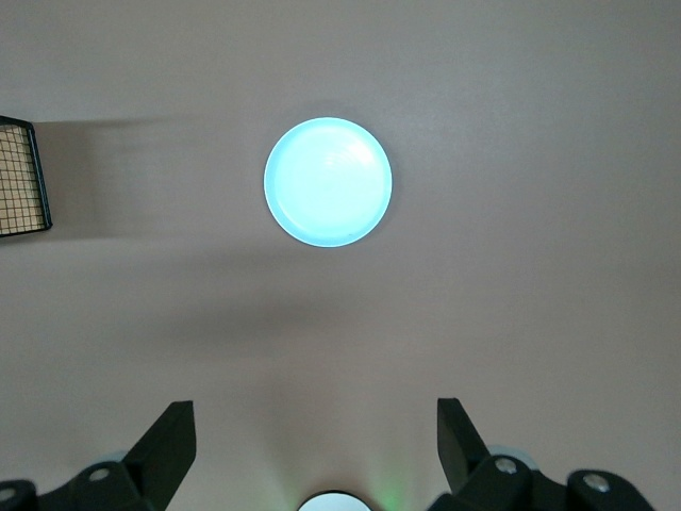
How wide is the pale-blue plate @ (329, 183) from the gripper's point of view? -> I'd estimate 18.8 centimeters.
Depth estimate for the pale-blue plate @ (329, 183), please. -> Depth: 61.0 centimeters.
